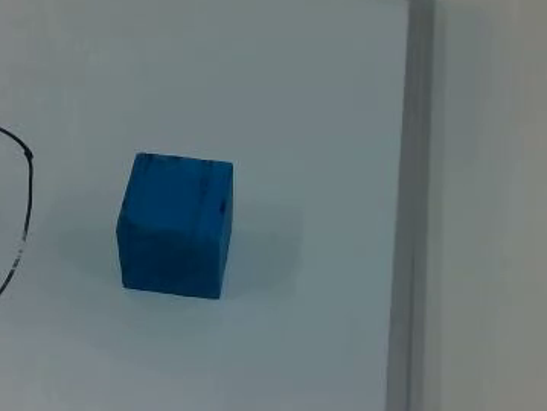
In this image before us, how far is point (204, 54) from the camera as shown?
596 mm

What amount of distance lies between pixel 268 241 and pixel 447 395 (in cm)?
12.2

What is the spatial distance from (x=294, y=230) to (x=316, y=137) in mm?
73

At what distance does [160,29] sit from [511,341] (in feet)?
0.992

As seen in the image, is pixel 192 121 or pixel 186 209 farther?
pixel 192 121

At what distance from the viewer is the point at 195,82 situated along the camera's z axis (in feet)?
1.891

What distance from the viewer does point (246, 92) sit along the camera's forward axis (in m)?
0.573

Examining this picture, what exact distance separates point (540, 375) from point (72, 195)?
261 mm

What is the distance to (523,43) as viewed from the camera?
622 millimetres

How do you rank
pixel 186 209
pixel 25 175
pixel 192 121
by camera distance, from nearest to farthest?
pixel 186 209, pixel 25 175, pixel 192 121

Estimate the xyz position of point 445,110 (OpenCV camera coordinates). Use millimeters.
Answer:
(105, -58, 575)

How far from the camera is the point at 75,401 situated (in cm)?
42.7

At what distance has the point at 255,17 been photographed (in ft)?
2.041

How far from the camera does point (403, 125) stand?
21.94 inches

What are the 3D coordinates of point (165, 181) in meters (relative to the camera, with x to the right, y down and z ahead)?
(-0.053, -0.012, 0.449)

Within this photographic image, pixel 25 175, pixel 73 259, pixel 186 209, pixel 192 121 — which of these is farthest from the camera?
pixel 192 121

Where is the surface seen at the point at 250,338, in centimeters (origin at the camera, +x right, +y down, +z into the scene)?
(-1.1, 6.6, 45.3)

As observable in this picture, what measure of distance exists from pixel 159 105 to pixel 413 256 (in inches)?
7.14

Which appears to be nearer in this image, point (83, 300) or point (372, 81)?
point (83, 300)

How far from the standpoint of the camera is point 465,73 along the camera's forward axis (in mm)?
599

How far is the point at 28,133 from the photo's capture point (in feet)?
1.776

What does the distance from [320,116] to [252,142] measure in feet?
0.154
